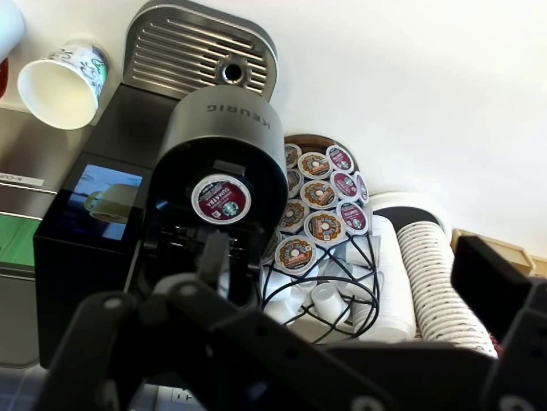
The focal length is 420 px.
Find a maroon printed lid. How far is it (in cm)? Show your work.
Location: (221, 198)
Edge pixels: (195, 186), (247, 212)
Size in the image = √((247 − 195)² + (212 − 186)²) = 58 px
Real size ≈ 5.0 cm
Distance = focal length × real size ÷ size in the image = 420 × 5.0 ÷ 58 = 36.2 cm
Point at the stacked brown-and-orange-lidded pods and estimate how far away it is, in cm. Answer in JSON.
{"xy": [325, 226], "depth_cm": 49.7}
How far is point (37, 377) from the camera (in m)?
0.523
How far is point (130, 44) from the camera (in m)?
0.521
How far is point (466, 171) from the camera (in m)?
0.693
